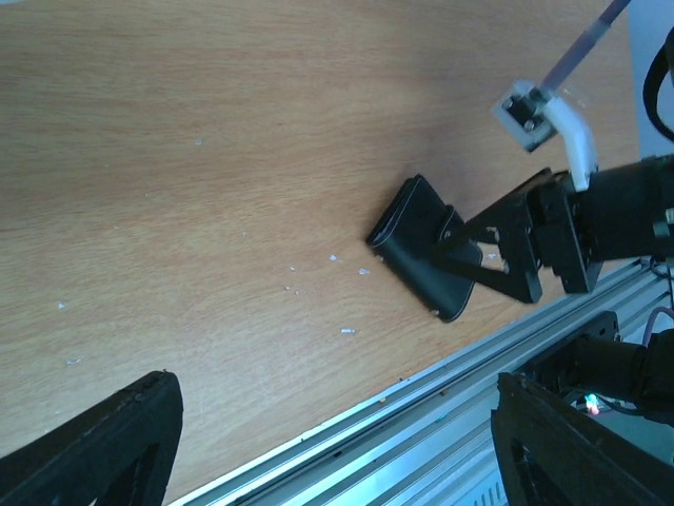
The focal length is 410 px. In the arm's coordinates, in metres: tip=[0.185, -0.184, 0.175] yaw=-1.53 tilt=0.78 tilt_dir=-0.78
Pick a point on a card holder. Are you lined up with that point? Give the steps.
Card holder: pixel (417, 218)
Where the gripper would land if it went straight down: (163, 319)
Offset right in the image ≈ 0.176 m
Offset up in the image ≈ 0.069 m
Image right, in the arm's axes = (cos(yaw), sin(yaw)) = (cos(-1.53), sin(-1.53)) = (0.041, -0.999)
Image up, in the arm's axes = (-sin(yaw), cos(yaw)) = (0.999, 0.041)
Move = offset right * image right + offset up * image up = 0.176 * (0.041, -0.999) + 0.069 * (0.999, 0.041) = (0.076, -0.173) m
New position = tip + move = (0.185, -0.184) + (0.076, -0.173) = (0.261, -0.357) m
Length of the move = sqrt(0.076^2 + (-0.173)^2) = 0.189 m
Lined up (within 0.02 m)? 0.189 >= 0.02, so no
